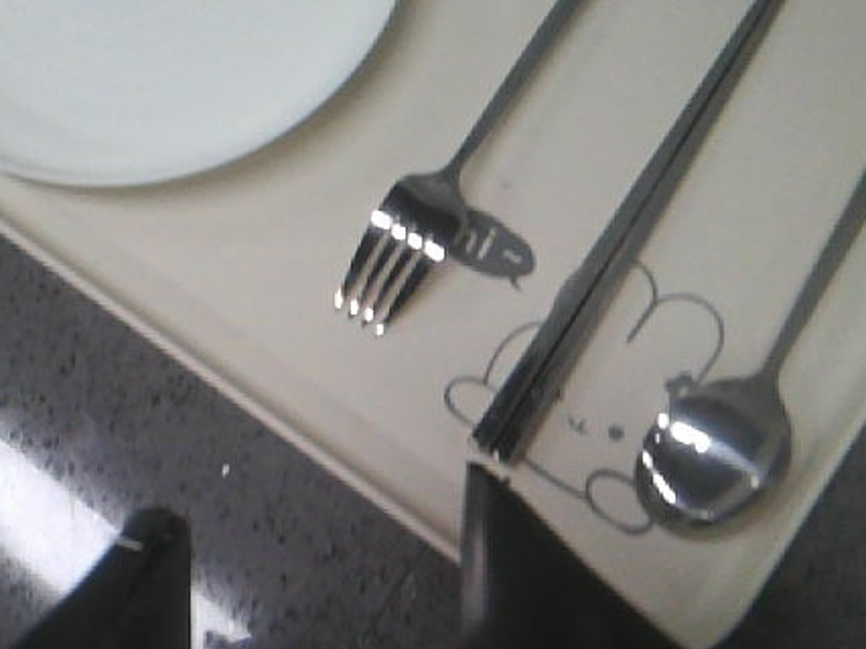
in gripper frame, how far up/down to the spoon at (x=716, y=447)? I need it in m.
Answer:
Down: 0.064 m.
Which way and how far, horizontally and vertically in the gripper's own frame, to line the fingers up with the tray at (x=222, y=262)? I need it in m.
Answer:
Left: 0.032 m / down: 0.025 m.
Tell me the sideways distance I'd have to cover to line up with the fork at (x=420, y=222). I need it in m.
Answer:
Right: 0.028 m.
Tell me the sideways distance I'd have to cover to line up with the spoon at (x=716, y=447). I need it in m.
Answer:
Right: 0.107 m.
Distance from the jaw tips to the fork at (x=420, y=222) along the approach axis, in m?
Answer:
0.184 m.
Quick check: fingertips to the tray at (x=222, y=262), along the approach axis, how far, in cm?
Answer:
19.1 cm.
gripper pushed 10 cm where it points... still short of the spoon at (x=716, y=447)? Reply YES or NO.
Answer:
YES.
